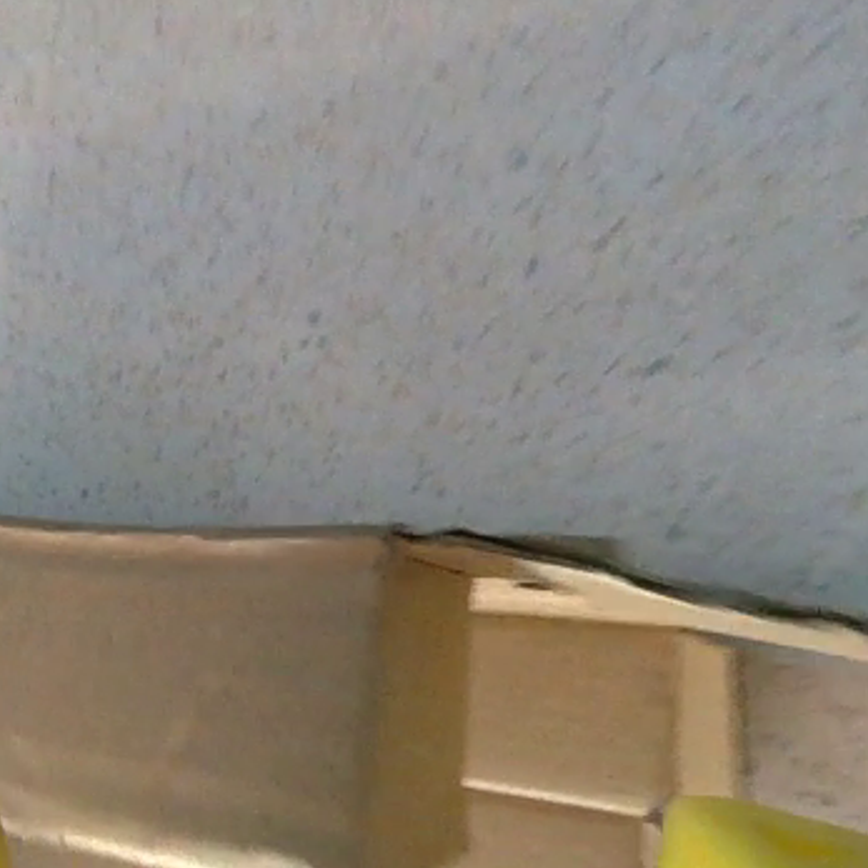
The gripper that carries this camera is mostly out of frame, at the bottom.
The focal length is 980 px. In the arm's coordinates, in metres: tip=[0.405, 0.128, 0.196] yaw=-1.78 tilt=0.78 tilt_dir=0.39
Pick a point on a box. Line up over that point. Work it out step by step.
Box: at (403, 739)
Going straight down, the gripper lands at: (679, 715)
Gap right in the image: about -0.008 m
Gap up in the image: about 0.008 m (measured parallel to the ground, though from here the point appears below the landing spot)
Image right, in the arm's axes = (cos(yaw), sin(yaw)) = (cos(-1.78), sin(-1.78)) = (-0.208, -0.978)
Image up, in the arm's axes = (-sin(yaw), cos(yaw)) = (0.978, -0.208)
Move = gap right * image right + gap up * image up = -0.008 * (-0.208, -0.978) + 0.008 * (0.978, -0.208) = (0.009, 0.006) m
Target = tip + move = (0.405, 0.128) + (0.009, 0.006) = (0.414, 0.134) m
Distance to move = sqrt(0.009^2 + 0.006^2) = 0.011 m
Lined up already (within 0.02 m)? 0.011 < 0.02, so yes
